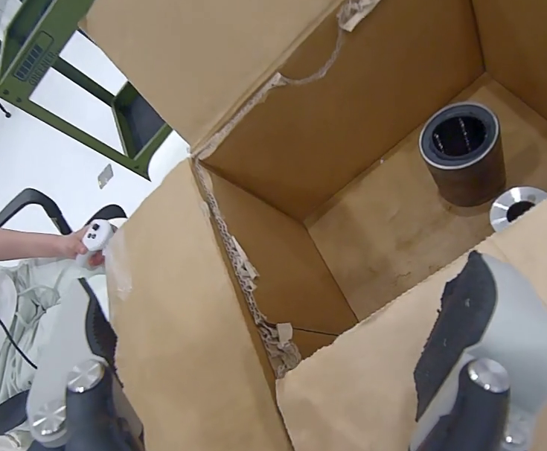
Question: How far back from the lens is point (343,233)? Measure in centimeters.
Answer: 34.9cm

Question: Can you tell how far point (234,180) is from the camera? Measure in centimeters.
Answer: 30.2cm

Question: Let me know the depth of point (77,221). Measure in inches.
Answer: 72.3in

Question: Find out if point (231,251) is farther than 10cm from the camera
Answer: Yes

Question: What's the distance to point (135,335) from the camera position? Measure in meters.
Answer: 0.240m

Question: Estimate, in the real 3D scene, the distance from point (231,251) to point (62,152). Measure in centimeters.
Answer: 244.0cm

